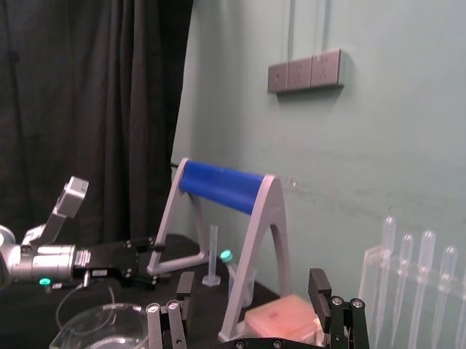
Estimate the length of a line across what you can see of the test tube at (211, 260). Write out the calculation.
Real span ~ 13.9 cm
Endpoints: (211, 225), (211, 286)
Span in pixels = 286 - 225 = 61 px
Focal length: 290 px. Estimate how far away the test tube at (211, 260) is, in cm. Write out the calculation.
Distance from the camera = focal length * real span / span in pixels = 290 * 13.9 / 61 = 66.1 cm
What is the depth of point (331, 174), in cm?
81.2
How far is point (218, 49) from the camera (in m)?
1.220
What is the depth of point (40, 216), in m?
1.153
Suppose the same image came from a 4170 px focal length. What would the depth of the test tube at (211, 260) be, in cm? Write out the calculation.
Distance from the camera = focal length * real span / span in pixels = 4170 * 13.9 / 61 = 950.2 cm
